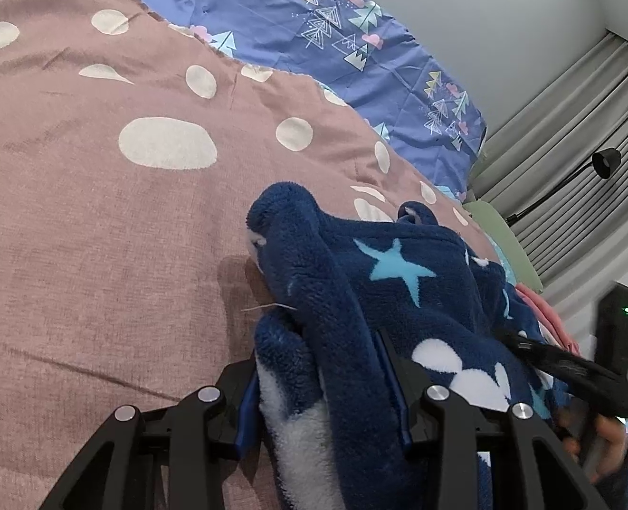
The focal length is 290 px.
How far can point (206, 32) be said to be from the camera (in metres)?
0.569

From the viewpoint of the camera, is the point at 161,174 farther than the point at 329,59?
No

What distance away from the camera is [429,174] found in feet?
3.524

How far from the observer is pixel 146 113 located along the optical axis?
0.158 metres

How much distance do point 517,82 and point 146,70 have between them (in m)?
1.757

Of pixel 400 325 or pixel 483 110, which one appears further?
pixel 483 110

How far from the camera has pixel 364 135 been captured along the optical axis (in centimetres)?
55.8

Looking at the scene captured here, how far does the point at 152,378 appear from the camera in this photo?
7.6cm

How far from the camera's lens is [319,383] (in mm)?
81

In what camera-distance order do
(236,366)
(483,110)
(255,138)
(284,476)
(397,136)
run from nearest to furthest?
1. (284,476)
2. (236,366)
3. (255,138)
4. (397,136)
5. (483,110)

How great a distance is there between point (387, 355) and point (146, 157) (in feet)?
0.492

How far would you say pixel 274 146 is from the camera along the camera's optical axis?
262mm

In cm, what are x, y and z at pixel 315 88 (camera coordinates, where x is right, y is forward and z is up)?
(0.0, 54.7, 35.1)

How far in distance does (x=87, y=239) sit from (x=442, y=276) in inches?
7.00

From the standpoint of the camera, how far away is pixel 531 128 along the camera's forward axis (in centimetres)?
123.3

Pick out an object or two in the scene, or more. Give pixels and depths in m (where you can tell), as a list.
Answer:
- black lamp (604, 163)
- navy fleece garment (375, 298): 0.125 m
- pink spotted bedspread (90, 221): 0.093 m
- green pillow (504, 241): 1.104 m

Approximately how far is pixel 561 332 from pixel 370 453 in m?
0.674

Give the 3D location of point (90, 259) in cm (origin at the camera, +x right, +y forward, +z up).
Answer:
(-8.3, 8.5, -0.1)
